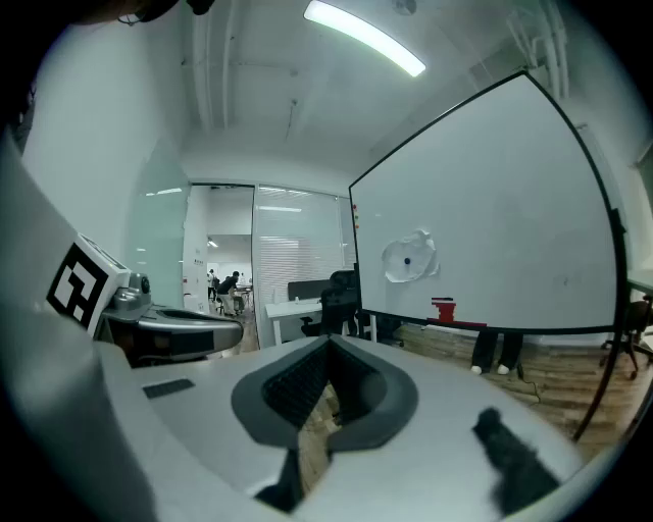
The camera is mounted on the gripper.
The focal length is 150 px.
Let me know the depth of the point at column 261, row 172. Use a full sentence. The camera sees the point at column 261, row 172 at a depth of 2.02 m.
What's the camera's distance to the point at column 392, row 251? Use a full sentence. The distance from the camera to the point at column 392, row 251 is 0.76 m.
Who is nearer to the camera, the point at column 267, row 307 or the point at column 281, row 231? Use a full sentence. Between the point at column 267, row 307 and the point at column 281, row 231, the one closer to the camera is the point at column 267, row 307.
